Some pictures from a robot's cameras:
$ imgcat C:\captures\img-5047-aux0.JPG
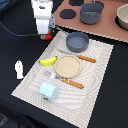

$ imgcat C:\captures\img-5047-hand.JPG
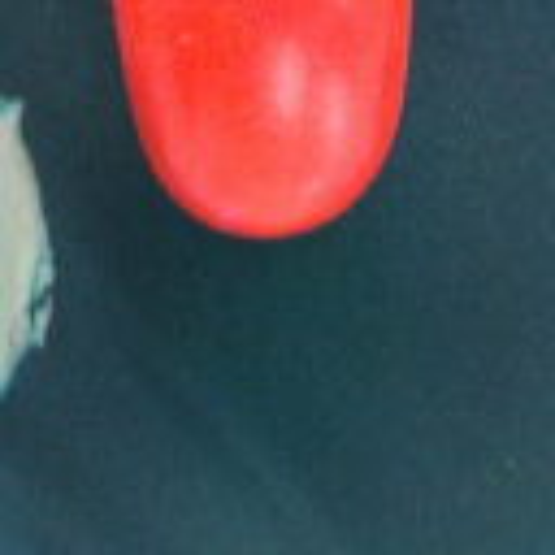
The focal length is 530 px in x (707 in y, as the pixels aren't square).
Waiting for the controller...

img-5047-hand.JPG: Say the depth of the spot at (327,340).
14.9 centimetres
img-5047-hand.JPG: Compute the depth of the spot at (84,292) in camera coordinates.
14.4 centimetres
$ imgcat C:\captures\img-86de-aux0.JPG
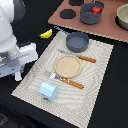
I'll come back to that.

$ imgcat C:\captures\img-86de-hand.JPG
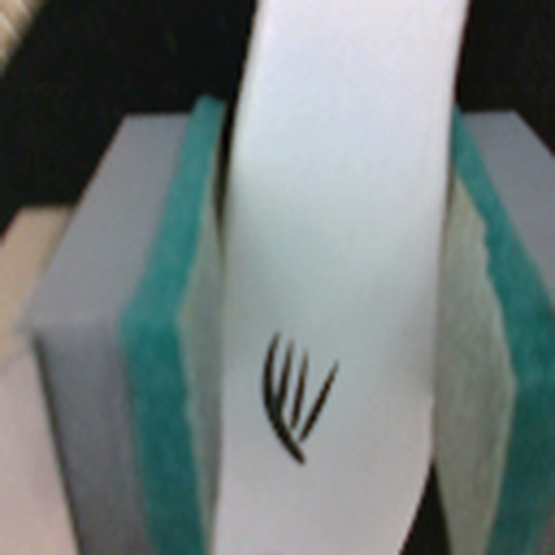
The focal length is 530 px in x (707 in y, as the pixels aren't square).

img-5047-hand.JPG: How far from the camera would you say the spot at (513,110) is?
11.8 centimetres
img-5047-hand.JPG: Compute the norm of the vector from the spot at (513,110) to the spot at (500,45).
1.2 centimetres
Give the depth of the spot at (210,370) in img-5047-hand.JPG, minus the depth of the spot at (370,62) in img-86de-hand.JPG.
8.5 centimetres
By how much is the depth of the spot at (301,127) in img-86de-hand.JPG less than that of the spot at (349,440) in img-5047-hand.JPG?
9.4 centimetres
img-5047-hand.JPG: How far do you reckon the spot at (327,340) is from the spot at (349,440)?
3.1 centimetres
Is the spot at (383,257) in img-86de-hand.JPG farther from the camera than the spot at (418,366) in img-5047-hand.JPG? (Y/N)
N
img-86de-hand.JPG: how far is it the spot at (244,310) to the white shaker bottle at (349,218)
1.8 centimetres
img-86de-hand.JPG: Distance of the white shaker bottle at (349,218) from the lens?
7.5 centimetres
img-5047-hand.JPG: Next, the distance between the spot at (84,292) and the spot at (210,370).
3.9 centimetres
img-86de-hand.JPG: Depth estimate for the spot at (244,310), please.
7.8 centimetres
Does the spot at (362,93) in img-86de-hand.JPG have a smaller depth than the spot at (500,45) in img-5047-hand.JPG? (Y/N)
Y
